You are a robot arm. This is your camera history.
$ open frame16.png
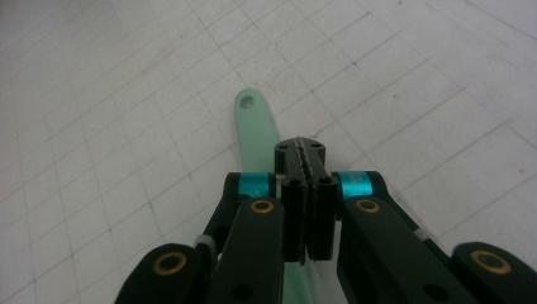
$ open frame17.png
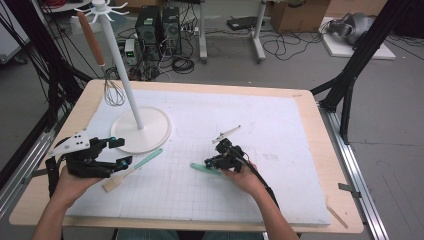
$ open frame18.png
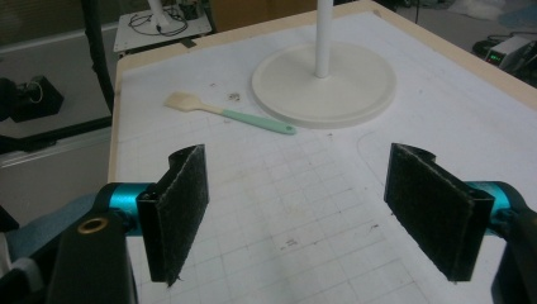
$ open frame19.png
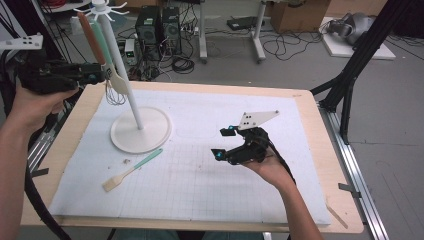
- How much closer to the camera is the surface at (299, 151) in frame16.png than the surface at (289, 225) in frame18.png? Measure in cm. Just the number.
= 17.0
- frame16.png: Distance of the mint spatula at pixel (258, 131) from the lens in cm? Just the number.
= 12.8
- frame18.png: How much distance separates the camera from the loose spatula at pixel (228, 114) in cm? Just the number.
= 37.7
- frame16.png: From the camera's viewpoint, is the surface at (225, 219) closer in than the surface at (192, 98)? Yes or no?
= yes
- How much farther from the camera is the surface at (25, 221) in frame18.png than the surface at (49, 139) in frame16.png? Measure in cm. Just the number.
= 87.9
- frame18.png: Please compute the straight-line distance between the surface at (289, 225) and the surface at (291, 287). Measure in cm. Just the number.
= 5.6
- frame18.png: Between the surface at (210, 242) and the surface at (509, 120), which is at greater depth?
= surface at (509, 120)
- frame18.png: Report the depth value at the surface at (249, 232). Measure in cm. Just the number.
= 25.9
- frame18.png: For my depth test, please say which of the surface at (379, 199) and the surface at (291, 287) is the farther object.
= surface at (379, 199)
